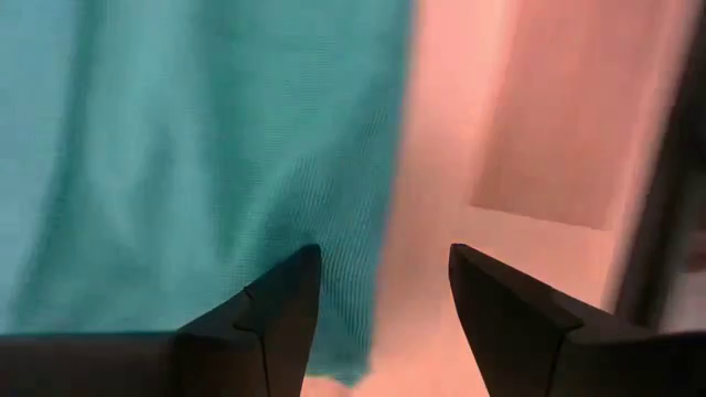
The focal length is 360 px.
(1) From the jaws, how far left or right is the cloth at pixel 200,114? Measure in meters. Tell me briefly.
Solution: About 0.06 metres to the left, I think.
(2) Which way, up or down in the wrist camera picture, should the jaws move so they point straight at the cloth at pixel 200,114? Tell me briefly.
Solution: Up from the camera's view.
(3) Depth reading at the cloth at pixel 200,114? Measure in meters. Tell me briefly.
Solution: Approximately 0.12 metres.
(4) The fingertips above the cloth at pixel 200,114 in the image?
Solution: No.
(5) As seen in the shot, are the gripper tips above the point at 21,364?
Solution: Yes.
